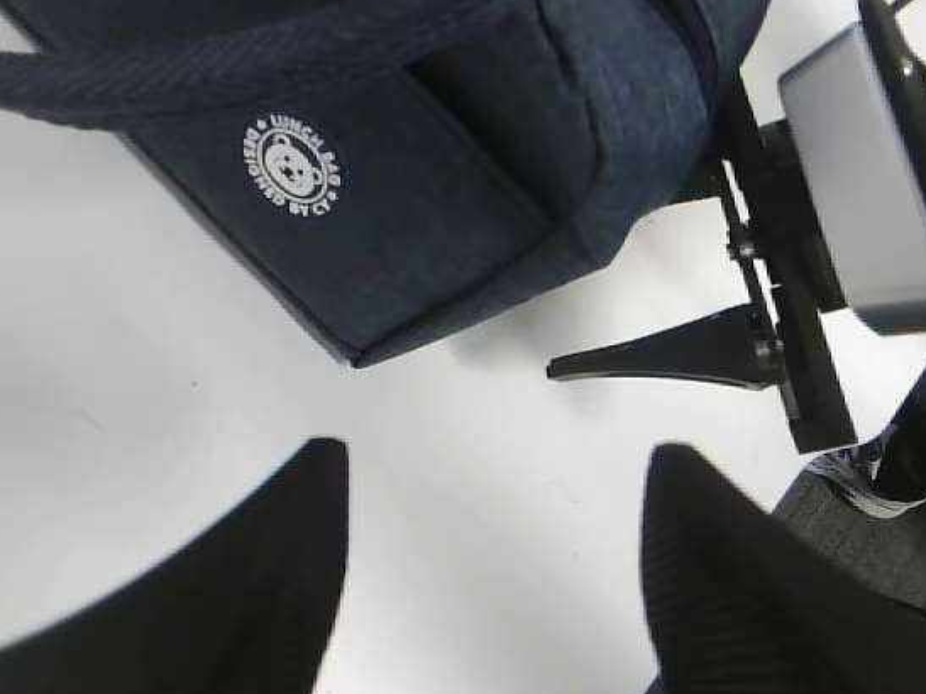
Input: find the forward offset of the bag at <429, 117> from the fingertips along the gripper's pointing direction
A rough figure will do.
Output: Still 110mm.
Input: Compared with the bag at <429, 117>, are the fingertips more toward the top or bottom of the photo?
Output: The fingertips are nearer the bottom of the photo than the bag at <429, 117>.
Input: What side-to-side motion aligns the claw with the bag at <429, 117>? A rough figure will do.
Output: 18mm to the left.
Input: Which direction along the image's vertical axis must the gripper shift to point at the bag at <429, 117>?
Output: That's a move up.
